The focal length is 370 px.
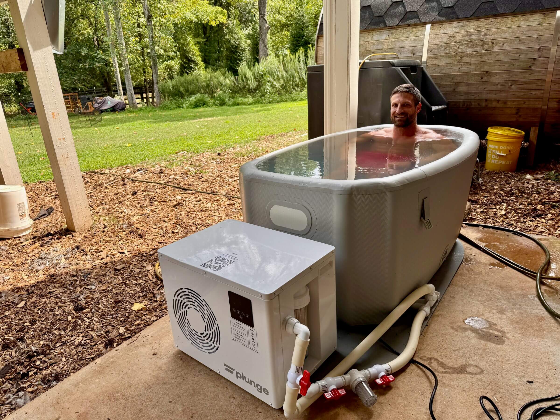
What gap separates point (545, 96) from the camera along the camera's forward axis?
11.6 feet

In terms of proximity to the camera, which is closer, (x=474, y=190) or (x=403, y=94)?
(x=403, y=94)

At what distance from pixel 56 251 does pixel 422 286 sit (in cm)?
224

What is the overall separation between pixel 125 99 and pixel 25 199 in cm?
1177

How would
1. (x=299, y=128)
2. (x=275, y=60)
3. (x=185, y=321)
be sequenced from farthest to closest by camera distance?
(x=275, y=60), (x=299, y=128), (x=185, y=321)

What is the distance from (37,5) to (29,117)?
786 centimetres

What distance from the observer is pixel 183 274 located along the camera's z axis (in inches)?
46.5

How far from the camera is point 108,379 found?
132cm

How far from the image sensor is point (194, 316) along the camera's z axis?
48.7 inches

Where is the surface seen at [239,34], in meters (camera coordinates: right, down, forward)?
(-1.67, -7.23, 15.33)

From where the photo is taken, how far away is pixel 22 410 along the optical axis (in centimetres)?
121

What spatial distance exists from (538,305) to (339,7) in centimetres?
182

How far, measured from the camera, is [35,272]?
7.22 feet

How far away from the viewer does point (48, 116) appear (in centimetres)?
239

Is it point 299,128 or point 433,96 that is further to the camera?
point 299,128

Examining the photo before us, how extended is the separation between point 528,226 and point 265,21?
38.3ft

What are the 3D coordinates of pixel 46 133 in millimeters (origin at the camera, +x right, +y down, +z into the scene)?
(-1527, -502, 2432)

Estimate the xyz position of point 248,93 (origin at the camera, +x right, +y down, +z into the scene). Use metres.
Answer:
(-0.94, -3.44, 11.01)

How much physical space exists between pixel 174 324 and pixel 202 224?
4.98 ft

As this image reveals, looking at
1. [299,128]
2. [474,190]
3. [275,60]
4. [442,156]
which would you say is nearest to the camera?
[442,156]

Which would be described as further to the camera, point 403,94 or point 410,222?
point 403,94

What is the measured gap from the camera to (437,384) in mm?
1230

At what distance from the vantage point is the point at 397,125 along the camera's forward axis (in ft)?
7.39
